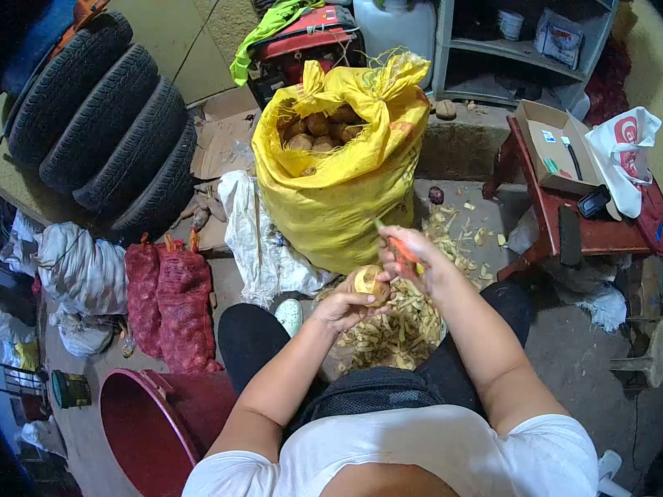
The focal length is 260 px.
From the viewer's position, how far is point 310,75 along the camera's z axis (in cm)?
54.9

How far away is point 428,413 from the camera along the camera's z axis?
240 millimetres

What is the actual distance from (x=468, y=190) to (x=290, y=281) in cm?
79.3

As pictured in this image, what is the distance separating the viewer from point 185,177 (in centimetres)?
97.1

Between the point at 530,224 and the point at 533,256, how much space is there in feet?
0.860

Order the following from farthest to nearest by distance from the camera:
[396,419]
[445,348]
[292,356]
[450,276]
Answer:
[445,348], [292,356], [450,276], [396,419]

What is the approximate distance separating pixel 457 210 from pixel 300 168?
66.7 centimetres

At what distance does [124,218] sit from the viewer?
831 mm

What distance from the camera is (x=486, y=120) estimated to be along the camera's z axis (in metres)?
0.656

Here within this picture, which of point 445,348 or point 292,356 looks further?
point 445,348

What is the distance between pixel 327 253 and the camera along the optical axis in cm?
69.5

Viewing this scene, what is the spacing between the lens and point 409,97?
475 mm

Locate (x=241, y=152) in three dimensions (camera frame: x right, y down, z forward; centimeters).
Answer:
(-41.0, -43.1, 104.0)

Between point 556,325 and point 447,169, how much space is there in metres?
0.793

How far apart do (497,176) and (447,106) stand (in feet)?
1.257

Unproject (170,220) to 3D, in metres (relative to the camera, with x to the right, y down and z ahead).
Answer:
(-0.761, -0.135, 1.020)

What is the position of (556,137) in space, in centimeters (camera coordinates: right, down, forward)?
(67.3, -34.5, 48.4)

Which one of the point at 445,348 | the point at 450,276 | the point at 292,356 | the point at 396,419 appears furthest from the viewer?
the point at 445,348

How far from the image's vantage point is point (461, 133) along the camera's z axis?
27.84 inches

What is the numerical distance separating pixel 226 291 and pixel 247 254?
35.1cm

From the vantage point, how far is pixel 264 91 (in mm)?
646

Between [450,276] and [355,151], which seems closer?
[450,276]
